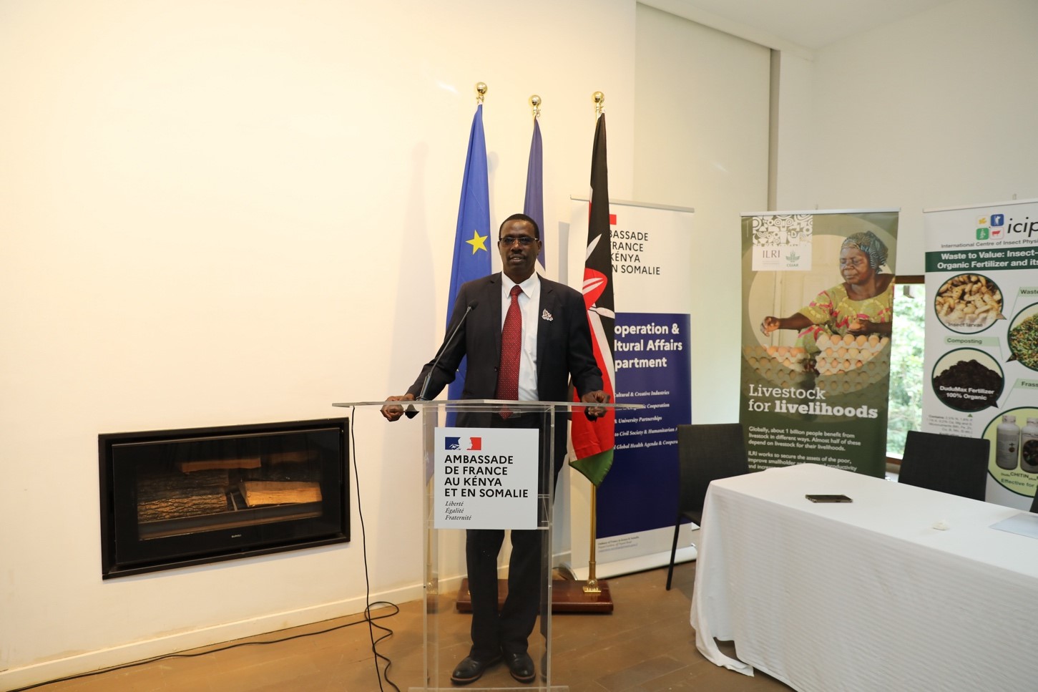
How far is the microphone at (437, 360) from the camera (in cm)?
217.1
